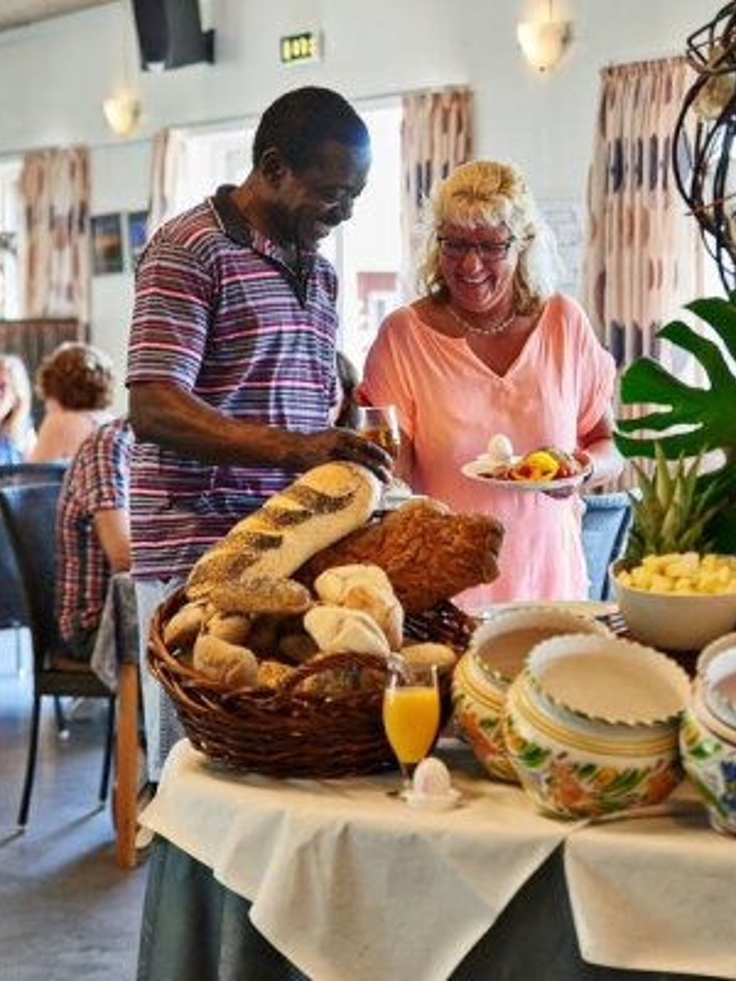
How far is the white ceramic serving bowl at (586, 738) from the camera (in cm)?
171.3
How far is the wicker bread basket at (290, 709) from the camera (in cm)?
192.6
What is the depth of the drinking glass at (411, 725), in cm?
187.2
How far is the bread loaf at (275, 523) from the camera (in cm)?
213.5
